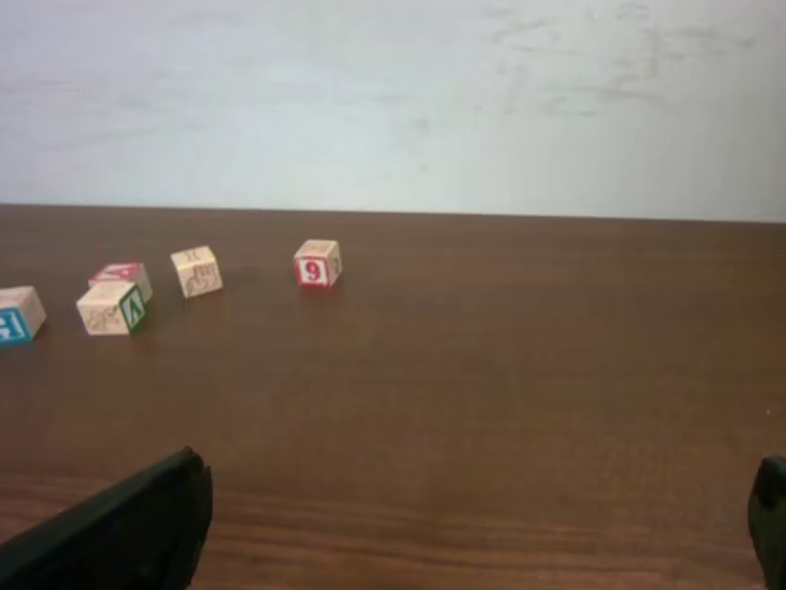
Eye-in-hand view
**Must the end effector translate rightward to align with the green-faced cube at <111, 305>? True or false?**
false

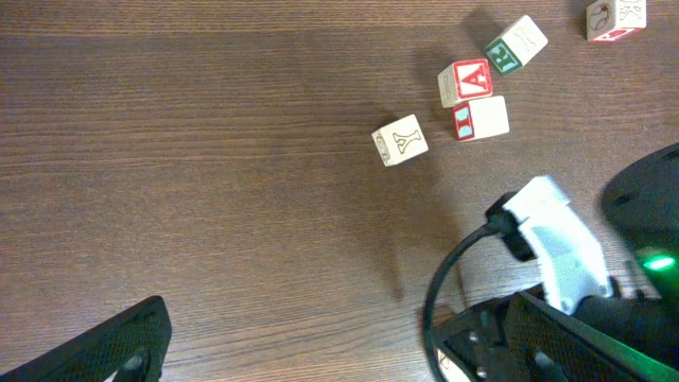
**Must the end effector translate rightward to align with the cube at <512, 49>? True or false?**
true

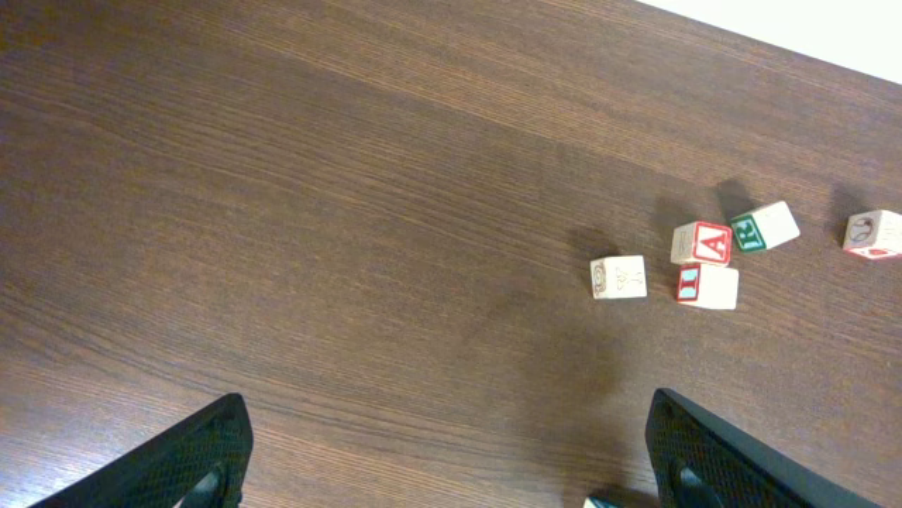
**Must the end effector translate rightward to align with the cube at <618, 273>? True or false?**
true

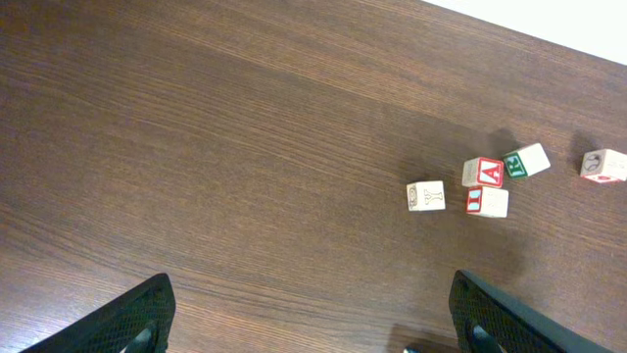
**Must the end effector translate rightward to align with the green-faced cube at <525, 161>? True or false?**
true

